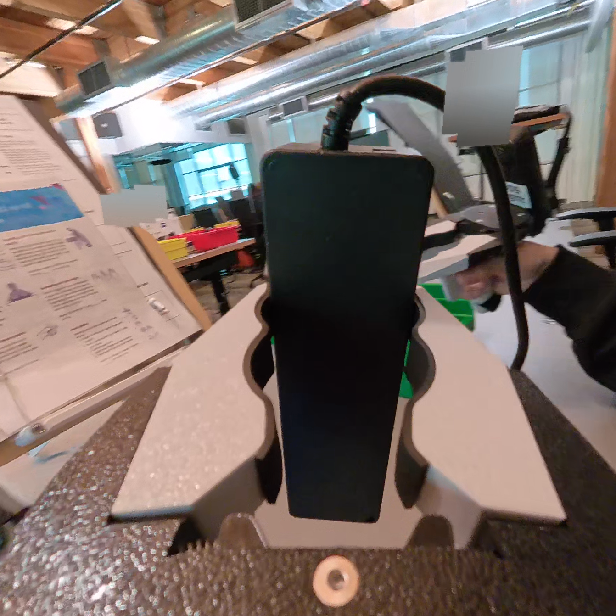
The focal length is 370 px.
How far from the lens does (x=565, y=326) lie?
40.1 centimetres

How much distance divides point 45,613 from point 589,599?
0.075 meters

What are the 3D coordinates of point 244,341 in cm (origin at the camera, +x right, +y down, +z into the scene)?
(-1.6, 1.0, 10.4)

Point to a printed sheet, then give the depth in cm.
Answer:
[3, 278], 45.9 cm

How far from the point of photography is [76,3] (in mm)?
4305

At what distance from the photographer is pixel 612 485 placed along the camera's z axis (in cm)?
6.0

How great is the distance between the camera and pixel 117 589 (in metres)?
0.052

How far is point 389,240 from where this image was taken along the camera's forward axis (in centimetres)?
10.7

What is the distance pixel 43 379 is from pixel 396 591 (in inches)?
19.25

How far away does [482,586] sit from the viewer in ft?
0.149

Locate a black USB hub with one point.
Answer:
(342, 316)

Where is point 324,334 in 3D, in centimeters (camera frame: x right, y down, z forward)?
(0.7, 1.0, 12.4)

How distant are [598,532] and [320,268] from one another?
8.7 cm

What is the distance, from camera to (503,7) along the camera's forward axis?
4872mm

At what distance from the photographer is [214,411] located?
0.268 ft
